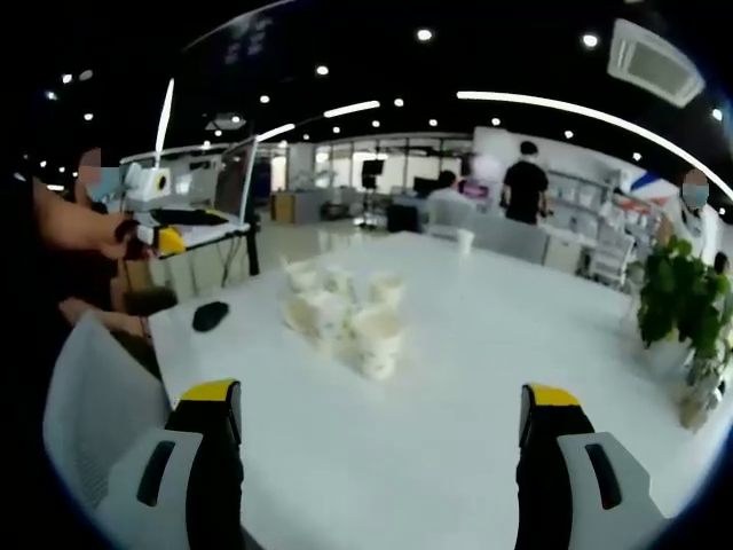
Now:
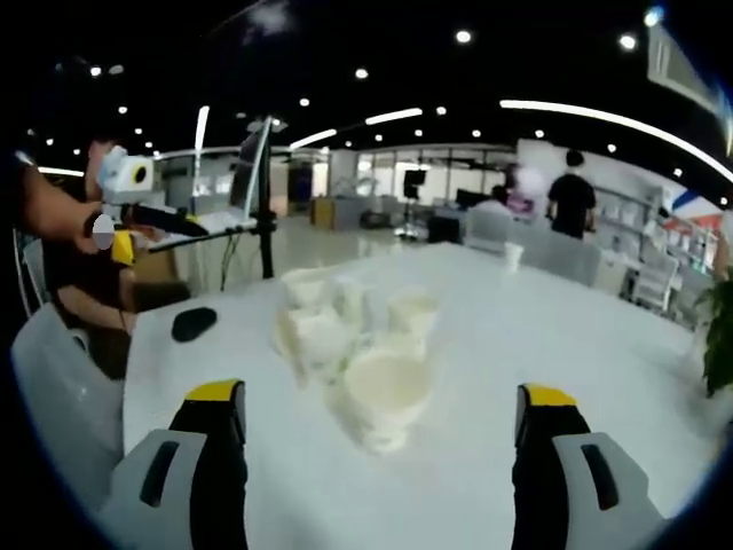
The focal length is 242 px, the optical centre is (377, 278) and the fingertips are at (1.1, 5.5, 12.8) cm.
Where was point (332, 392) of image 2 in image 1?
[339, 345]
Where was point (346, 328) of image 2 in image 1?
[342, 300]
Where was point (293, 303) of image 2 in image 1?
[297, 288]
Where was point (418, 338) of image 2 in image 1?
[392, 305]
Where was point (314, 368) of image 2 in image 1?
[327, 328]
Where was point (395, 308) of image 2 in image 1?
[376, 286]
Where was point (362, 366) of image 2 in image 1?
[363, 318]
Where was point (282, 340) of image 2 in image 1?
[292, 318]
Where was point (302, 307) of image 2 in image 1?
[303, 291]
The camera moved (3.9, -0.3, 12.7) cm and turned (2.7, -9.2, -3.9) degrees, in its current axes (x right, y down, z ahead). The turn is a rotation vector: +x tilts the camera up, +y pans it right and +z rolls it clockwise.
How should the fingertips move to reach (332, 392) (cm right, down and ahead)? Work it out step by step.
Same point in image 1: (339, 345)
Lens distortion: small
Corrected for the turn = (339, 345) rotated by (-2.7, 9.2, 3.9) degrees = (373, 355)
Shift in x = 373 - 332 = 41 px
Pixels from centre = 373 - 377 = -4 px
Depth = (focal length · move right - pixels from centre · move ahead) / shift = (242 · 3.9 - (-4) · 12.7) / 41 = (943.8 - (-50.8)) / 41 = 994.6 / 41 = 24.3 cm
Right of the camera ≈ -5.0 cm
Down from the camera ≈ 12.6 cm
Offset = (right, down, depth) - fingertips = (-5.0, 12.6, 24.3) - (1.1, 5.5, 12.8) = (-6.1, 7.1, 11.5) cm
Would the fingertips close on that exact spot? no
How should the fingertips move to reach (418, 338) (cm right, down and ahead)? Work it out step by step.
Same point in image 1: (392, 305)
Lens distortion: too large to triangulate
Depth by eye ≈ 29.6 cm
Right of the camera ≈ 5.1 cm
Down from the camera ≈ 7.6 cm
Offset = (right, down, depth) - fingertips = (5.1, 7.6, 29.6) - (1.1, 5.5, 12.8) = (4.0, 2.1, 16.8) cm
Would the fingertips close on that exact spot? no
